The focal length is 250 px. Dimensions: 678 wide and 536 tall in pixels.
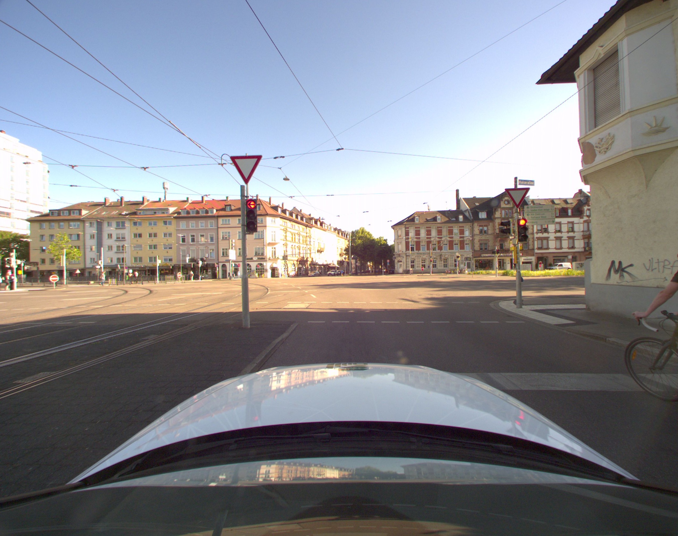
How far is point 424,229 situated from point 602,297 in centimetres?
5239

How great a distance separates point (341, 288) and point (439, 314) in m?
10.5

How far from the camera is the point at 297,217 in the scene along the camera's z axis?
237ft

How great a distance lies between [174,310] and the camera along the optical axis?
30.6 ft

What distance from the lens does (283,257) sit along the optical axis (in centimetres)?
5915

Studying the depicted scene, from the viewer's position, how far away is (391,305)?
10001 millimetres

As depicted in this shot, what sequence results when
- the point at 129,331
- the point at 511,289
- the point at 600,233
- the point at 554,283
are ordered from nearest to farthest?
the point at 129,331 < the point at 600,233 < the point at 511,289 < the point at 554,283

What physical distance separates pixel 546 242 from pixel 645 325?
68.9 meters

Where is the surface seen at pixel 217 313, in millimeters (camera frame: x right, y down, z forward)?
(-4222, 1549, 8486)

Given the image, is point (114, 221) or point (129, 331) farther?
point (114, 221)

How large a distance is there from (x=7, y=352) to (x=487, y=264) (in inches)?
2652

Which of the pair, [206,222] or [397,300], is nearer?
[397,300]

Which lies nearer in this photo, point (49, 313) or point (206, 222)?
point (49, 313)

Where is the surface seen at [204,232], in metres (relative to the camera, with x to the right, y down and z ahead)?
(-32.13, -7.84, 58.38)

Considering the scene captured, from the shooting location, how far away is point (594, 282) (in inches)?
296

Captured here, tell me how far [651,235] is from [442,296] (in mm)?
7402

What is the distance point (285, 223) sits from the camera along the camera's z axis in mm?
62783

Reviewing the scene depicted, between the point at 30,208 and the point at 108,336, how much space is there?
11943cm

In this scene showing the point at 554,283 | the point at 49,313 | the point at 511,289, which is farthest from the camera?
the point at 554,283

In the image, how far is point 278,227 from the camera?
5934cm

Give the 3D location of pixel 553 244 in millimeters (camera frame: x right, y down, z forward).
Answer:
(47062, -4907, 56873)

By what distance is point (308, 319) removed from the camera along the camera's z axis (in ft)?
24.4

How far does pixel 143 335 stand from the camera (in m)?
5.66
